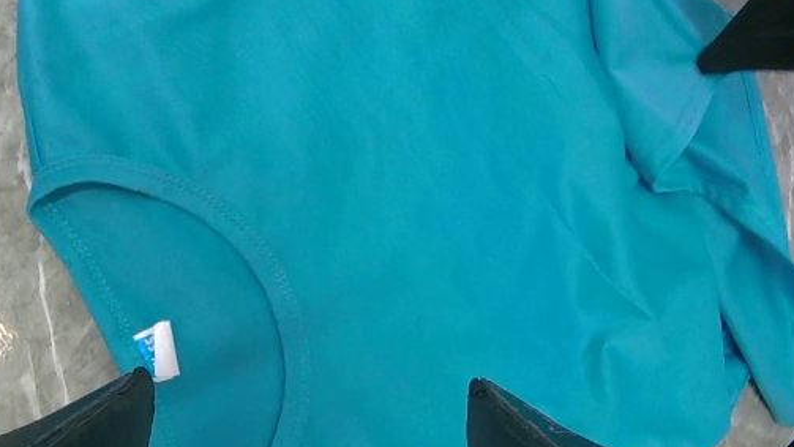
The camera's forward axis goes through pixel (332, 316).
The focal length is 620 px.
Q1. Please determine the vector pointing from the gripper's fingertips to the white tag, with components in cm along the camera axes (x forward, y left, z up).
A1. (13.5, 7.5, 0.3)

